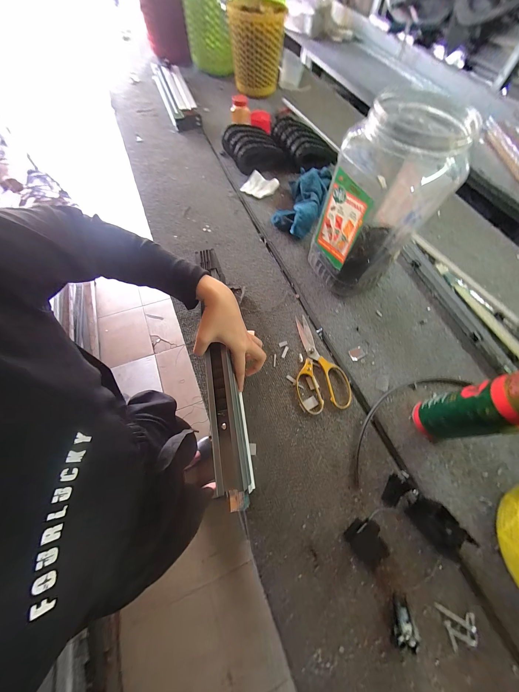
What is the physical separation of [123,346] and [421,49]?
2.38 m

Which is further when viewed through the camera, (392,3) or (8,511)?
(392,3)

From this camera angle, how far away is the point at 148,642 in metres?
0.90

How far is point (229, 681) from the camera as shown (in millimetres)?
882

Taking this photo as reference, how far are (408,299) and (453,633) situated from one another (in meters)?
0.52

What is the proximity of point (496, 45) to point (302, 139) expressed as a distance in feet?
4.49

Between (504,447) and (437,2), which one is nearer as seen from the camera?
(504,447)

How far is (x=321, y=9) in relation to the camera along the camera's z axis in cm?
136.2

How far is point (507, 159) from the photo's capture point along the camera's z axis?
2.857 feet

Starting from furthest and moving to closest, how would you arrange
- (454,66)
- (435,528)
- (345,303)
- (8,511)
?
(454,66) → (345,303) → (435,528) → (8,511)

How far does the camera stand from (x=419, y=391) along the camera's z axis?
1.364 ft

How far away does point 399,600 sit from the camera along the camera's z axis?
0.982 feet

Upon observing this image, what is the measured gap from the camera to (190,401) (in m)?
1.35

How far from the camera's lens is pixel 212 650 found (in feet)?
3.03

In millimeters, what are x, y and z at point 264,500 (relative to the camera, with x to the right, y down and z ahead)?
(8, 231, 343)

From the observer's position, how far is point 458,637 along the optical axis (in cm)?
28.5

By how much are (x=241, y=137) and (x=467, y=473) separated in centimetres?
88.5

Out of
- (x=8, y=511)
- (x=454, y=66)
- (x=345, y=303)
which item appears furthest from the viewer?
(x=454, y=66)

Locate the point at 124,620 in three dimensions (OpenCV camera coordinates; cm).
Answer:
(-52.8, 107.6, 90.1)

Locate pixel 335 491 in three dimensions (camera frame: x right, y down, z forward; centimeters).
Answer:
(11.6, 22.3, 35.1)

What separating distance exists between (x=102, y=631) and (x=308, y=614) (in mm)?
1113

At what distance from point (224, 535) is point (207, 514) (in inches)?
4.77

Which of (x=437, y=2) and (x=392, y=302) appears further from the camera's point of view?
(x=437, y=2)
